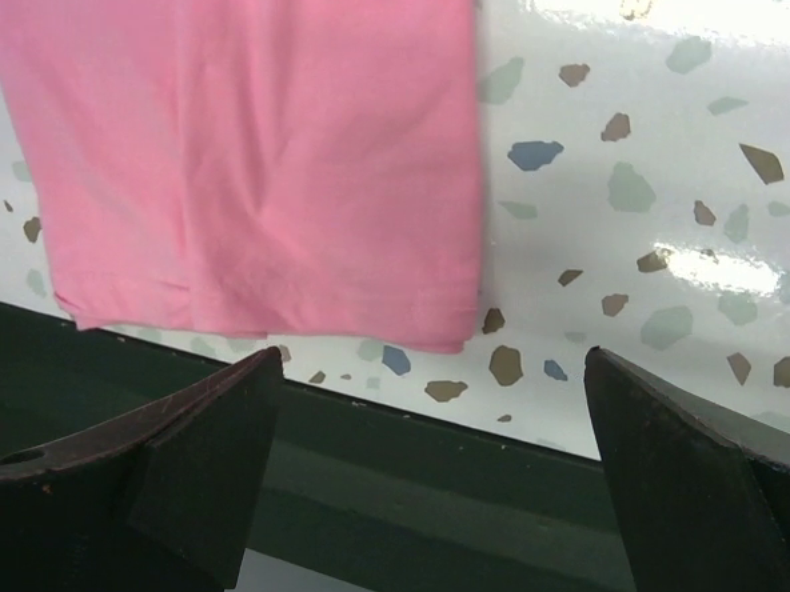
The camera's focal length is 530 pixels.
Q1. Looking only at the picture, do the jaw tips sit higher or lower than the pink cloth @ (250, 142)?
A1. Lower

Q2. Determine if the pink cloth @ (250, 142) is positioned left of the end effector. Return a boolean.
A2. True

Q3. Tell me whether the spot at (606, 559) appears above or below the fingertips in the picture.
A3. Below

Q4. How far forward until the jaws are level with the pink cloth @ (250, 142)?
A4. 110 mm

